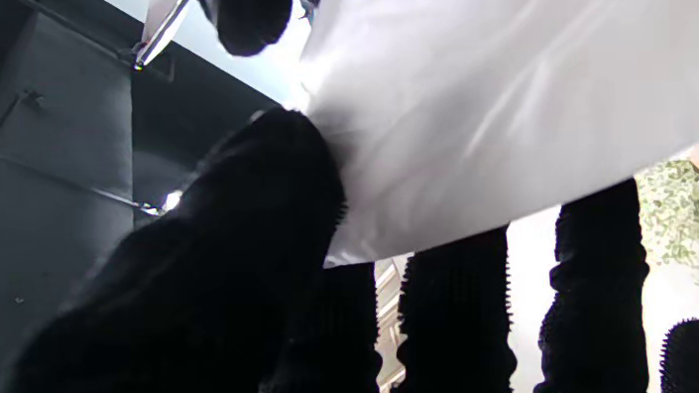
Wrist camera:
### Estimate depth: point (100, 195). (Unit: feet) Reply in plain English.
Point (100, 195) lies at roughly 12 ft from the camera.

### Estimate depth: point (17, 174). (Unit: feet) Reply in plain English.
Point (17, 174) lies at roughly 11 ft from the camera.

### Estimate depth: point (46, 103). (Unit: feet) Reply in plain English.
Point (46, 103) lies at roughly 13 ft from the camera.

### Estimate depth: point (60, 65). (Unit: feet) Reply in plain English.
Point (60, 65) lies at roughly 14 ft from the camera.

